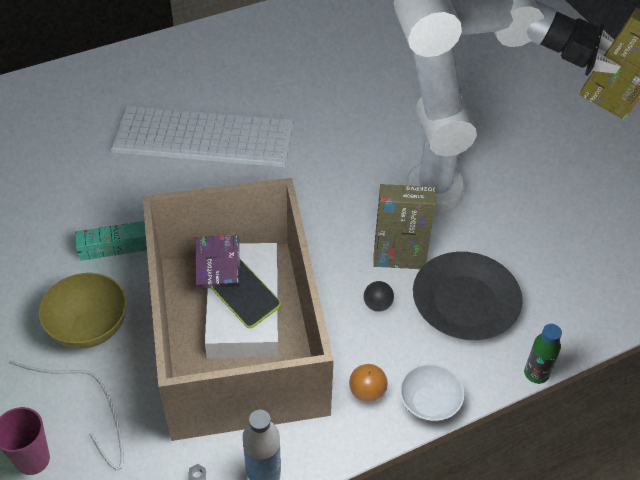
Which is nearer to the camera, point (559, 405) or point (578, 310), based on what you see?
point (578, 310)

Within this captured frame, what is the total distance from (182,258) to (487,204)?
602 mm

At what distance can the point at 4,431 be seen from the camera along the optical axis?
138.4 centimetres

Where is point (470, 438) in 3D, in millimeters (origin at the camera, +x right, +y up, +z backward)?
(372, -491, -2255)

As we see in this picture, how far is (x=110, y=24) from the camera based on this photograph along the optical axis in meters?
2.854

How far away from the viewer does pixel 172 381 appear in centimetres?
133.4

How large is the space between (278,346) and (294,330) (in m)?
0.043

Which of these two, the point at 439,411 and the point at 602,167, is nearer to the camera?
the point at 439,411

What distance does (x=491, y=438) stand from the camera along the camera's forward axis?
7.400 feet

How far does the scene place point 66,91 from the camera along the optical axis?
1984 millimetres

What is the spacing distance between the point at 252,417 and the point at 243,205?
0.449 metres

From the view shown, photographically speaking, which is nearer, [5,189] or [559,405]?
[5,189]

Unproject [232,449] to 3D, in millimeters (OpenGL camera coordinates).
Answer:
(-139, -333, -1452)

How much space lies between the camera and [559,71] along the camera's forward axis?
80.78 inches

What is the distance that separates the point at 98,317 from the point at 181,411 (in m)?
0.302

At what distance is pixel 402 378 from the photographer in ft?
4.914

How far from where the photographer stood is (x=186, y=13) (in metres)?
3.321
